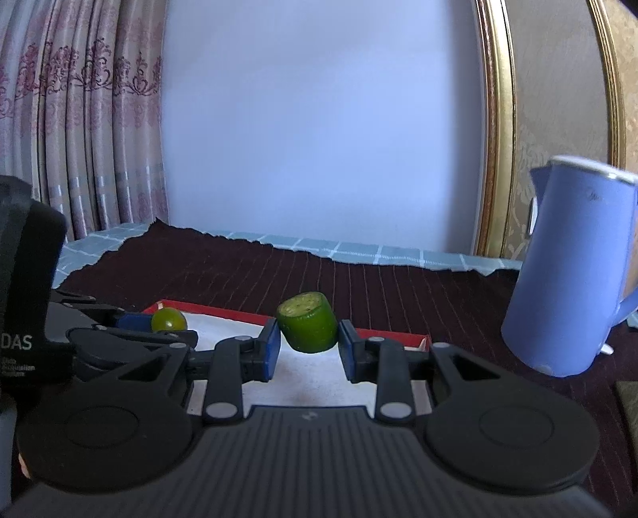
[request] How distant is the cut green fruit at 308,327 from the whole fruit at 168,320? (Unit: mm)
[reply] roughly 145 millimeters
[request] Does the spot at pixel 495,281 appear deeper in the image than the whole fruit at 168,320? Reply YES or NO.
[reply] YES
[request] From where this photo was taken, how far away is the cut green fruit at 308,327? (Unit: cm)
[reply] The cut green fruit at 308,327 sits about 14 centimeters away.
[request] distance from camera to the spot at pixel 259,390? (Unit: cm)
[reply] Close to 25 centimeters.
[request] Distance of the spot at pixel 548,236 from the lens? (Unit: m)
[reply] That's 0.24 meters.
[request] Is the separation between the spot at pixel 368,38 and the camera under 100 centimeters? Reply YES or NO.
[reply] YES
